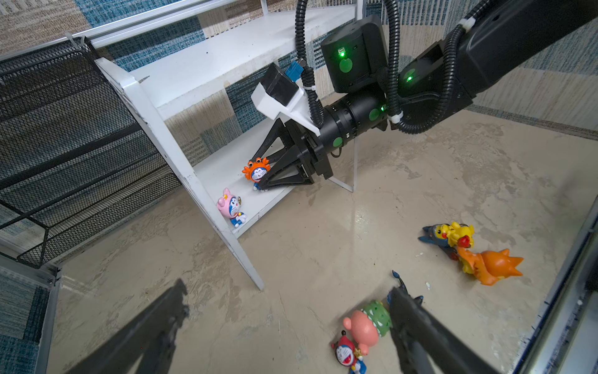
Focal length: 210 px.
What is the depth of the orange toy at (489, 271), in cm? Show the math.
Physical size ≈ 4.8 cm
Opposite edges: (489, 285), (490, 251)
Size in the image = √((490 − 489)² + (285 − 251)²) = 34 px
Depth = focal length × physical size ÷ size in the image = 210 × 4.8 ÷ 34 = 29.6 cm
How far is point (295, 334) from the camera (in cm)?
33.2
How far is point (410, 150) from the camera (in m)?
0.551
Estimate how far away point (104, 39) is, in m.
0.413
